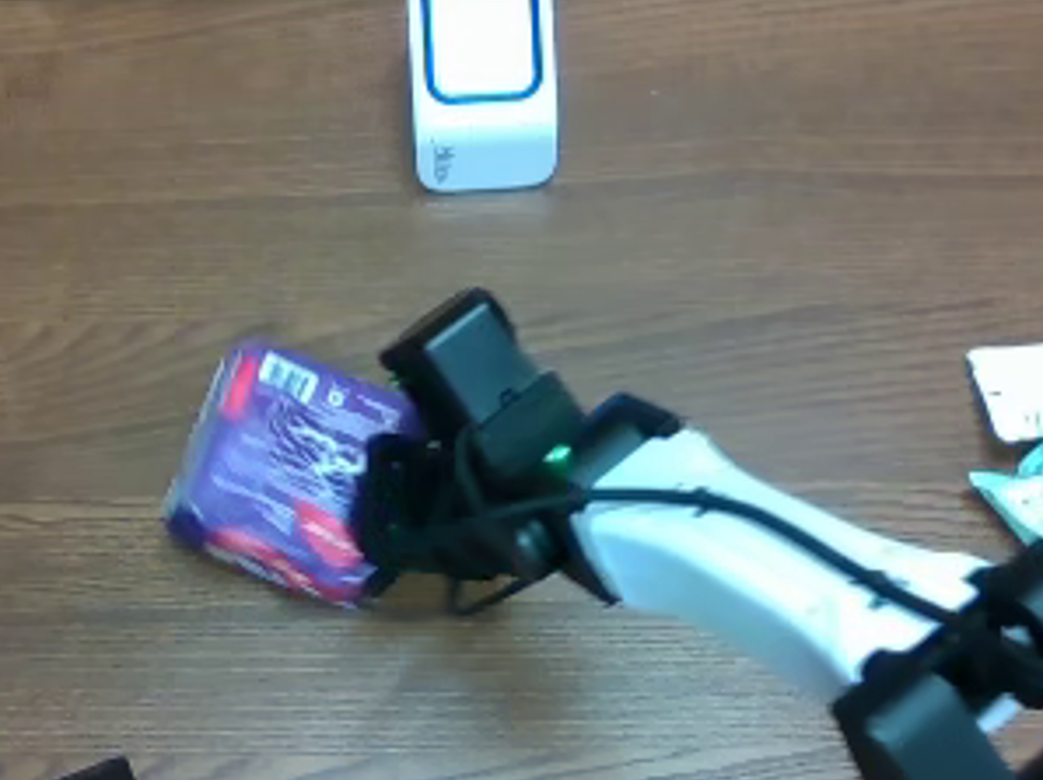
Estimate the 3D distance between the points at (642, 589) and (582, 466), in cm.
5.6
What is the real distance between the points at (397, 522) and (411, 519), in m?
0.008
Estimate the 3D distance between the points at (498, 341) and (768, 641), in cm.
20.4
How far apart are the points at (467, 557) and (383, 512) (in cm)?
4.9
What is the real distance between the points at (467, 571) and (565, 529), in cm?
17.2
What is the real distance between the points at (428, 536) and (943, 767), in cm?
37.9
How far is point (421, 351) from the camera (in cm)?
72.1
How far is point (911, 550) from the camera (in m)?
0.533
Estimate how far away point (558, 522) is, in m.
0.667
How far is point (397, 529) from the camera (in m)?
0.816
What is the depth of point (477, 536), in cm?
77.8
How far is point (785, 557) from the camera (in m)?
0.556
